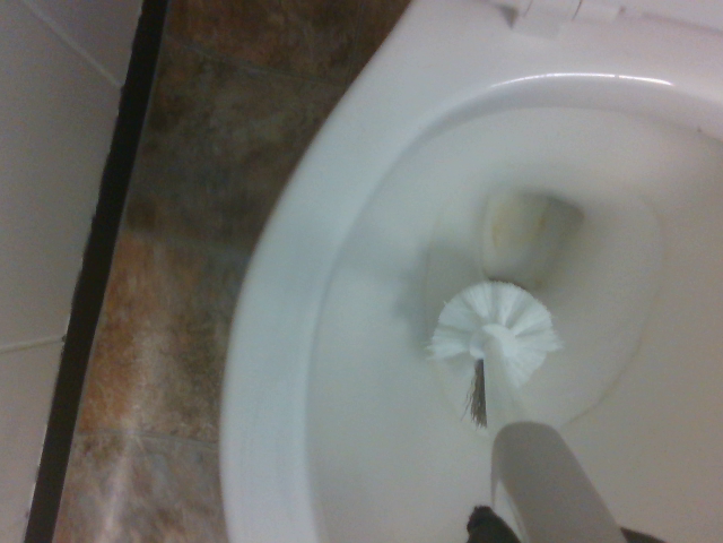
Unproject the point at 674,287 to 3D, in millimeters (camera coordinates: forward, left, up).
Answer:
(474, -214, -15)

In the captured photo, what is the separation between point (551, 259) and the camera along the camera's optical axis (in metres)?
0.588

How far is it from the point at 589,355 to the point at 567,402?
0.040 meters

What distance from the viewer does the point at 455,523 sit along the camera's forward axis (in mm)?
448

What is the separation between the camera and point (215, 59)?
28.61 inches

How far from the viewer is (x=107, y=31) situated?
0.622m

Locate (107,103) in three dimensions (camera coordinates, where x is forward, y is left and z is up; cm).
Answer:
(64.4, 23.7, 15.2)

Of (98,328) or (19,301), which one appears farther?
(98,328)

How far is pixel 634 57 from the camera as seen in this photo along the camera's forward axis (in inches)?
12.15

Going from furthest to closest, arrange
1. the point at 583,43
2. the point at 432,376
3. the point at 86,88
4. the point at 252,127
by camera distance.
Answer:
the point at 252,127
the point at 86,88
the point at 432,376
the point at 583,43

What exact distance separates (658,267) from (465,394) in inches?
6.39

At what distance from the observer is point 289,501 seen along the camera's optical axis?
0.317 metres

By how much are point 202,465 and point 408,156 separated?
0.500 meters

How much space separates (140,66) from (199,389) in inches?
13.19

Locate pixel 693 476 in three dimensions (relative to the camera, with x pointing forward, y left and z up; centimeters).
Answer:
(43.3, -20.7, -13.2)

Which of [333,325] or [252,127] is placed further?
[252,127]

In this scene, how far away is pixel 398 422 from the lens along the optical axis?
44.4 centimetres

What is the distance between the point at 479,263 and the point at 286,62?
0.319 metres

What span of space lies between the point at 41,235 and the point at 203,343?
0.694ft

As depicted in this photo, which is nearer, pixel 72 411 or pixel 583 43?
pixel 583 43

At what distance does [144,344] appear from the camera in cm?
71.6

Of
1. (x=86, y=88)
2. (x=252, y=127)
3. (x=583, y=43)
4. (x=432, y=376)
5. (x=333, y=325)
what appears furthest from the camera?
(x=252, y=127)

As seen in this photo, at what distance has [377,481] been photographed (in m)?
0.411
